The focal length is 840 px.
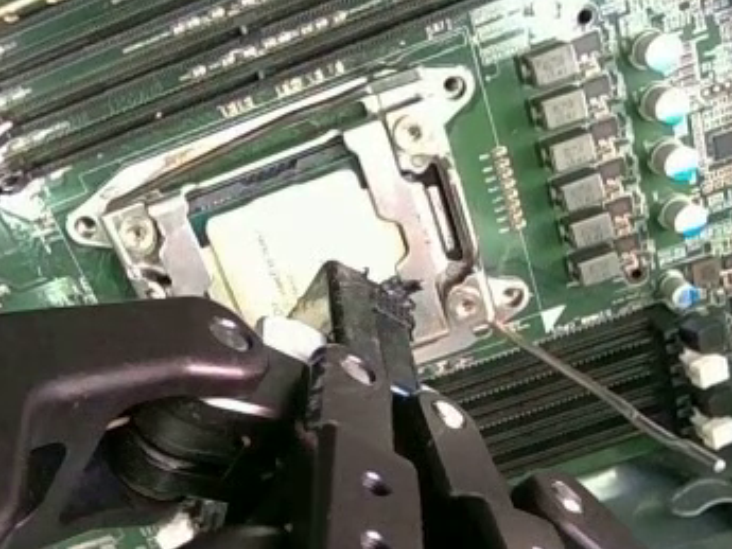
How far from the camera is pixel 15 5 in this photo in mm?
165

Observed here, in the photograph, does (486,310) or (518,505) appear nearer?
(518,505)

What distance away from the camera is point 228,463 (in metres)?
0.111

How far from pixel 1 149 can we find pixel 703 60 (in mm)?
165

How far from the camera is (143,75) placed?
0.627 feet

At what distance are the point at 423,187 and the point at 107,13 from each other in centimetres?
8.2

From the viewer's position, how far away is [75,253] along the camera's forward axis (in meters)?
0.207

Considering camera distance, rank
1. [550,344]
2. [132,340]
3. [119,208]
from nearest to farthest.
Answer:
[132,340] < [119,208] < [550,344]

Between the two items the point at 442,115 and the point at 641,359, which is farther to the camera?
the point at 641,359

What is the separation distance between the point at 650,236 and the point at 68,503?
0.166m

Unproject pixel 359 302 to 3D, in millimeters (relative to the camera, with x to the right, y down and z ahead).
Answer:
(-1, 5, 157)

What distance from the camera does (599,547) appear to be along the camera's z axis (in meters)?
0.108

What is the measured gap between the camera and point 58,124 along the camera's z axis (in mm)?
193

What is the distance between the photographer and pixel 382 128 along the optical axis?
197mm

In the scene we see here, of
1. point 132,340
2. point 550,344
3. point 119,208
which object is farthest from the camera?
point 550,344

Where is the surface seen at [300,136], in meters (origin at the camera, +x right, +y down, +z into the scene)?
(-0.016, -0.032, 0.200)

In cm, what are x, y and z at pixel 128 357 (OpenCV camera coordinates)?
(-2.8, 1.0, 9.7)

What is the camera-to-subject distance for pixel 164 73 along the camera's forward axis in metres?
0.191

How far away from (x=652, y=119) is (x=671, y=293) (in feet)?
0.149

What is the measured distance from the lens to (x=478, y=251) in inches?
8.30

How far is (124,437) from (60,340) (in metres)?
0.020

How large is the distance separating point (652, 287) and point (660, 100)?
0.050 meters

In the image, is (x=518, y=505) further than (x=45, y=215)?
No
